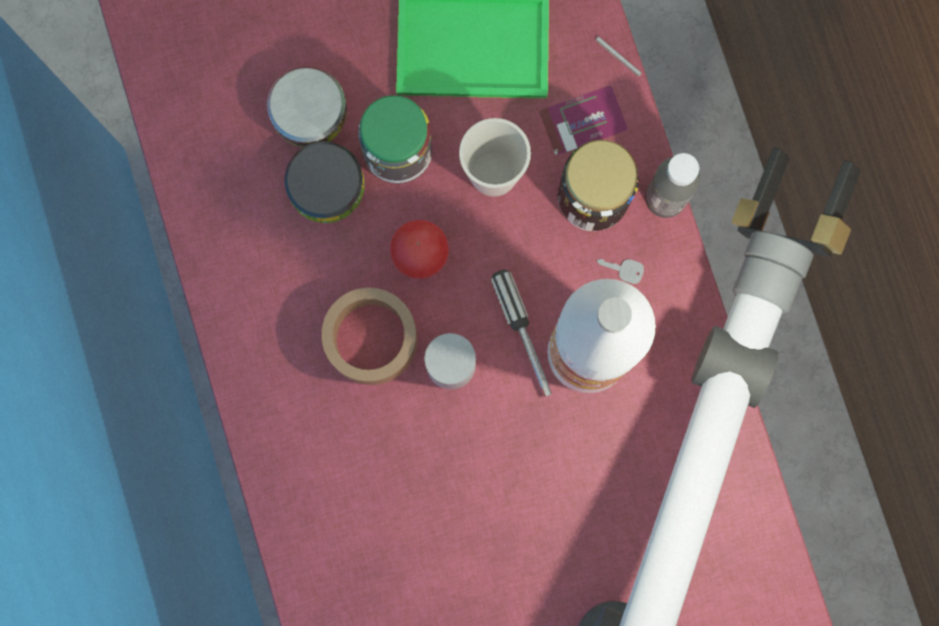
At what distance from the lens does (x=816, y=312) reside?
8.218ft

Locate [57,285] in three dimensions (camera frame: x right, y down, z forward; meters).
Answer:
(-0.474, -0.032, 1.739)

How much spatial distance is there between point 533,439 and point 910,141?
2.030 feet

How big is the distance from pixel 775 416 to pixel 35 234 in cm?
129.8

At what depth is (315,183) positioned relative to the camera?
1.630 metres

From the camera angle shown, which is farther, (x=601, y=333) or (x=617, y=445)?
(x=617, y=445)

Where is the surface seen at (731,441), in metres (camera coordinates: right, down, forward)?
(0.255, 0.125, 1.473)

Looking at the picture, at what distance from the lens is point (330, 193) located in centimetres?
162.9

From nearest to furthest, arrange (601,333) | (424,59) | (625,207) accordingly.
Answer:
1. (601,333)
2. (625,207)
3. (424,59)

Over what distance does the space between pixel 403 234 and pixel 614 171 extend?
0.233 m

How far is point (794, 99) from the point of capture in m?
2.257

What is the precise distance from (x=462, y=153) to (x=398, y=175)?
0.282 ft

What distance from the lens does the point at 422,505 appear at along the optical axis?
1619mm

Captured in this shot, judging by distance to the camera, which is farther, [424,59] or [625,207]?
[424,59]

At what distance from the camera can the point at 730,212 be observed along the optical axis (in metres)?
2.548

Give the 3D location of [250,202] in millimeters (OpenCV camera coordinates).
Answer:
(-240, -121, 1663)

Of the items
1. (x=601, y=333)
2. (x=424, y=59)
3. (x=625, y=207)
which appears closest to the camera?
(x=601, y=333)

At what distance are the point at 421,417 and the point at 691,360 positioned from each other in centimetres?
29.9

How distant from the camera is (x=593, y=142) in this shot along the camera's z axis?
1.559 meters

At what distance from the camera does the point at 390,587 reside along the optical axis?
1608 millimetres

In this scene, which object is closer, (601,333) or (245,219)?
(601,333)

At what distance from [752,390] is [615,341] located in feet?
0.679

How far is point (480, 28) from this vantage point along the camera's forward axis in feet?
5.533
